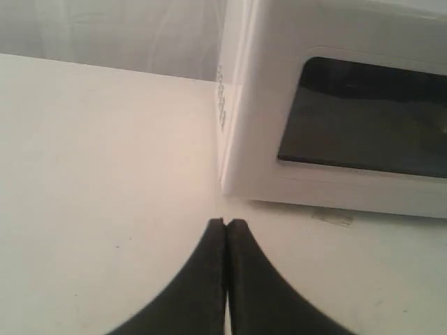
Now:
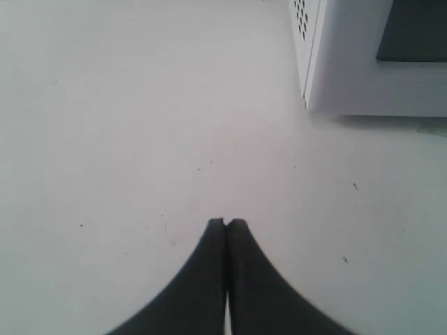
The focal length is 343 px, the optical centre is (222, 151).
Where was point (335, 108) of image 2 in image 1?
[246, 194]
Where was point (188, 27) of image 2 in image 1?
[121, 101]
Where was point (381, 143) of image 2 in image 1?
[283, 227]
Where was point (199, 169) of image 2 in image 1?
[116, 250]
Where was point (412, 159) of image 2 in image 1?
[306, 243]
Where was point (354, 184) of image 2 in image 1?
hidden
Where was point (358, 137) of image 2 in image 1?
[264, 220]
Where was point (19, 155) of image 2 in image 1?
out of view
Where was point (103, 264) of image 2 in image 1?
out of view
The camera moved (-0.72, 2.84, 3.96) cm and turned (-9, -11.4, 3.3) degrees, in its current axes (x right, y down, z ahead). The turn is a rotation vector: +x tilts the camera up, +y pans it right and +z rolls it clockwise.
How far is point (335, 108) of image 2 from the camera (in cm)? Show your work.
In image 1: (246, 194)
Lens distortion: small
With the camera's turn undone = (246, 194) rotated by (9, 11.4, -3.3) degrees = (317, 137)
Shift in y = 137 - 108 = 29 px
Pixels from centre = 137 - 151 = -14 px
Depth = (focal length * move down - pixels from centre * move ahead) / shift = (343 * 2.84 - (-14) * 3.96) / 29 = (974.12 - (-55.44)) / 29 = 1029.56 / 29 = 35.5 cm
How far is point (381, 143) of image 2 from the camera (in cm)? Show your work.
In image 1: (283, 227)
Lens distortion: small
With the camera's turn undone = (283, 227) rotated by (9, 11.4, -3.3) degrees = (358, 169)
Shift in y = 169 - 143 = 26 px
Pixels from centre = 169 - 151 = 18 px
Depth = (focal length * move down - pixels from centre * move ahead) / shift = (343 * 2.84 - 18 * 3.96) / 26 = (974.12 - 71.28) / 26 = 902.84 / 26 = 34.7 cm
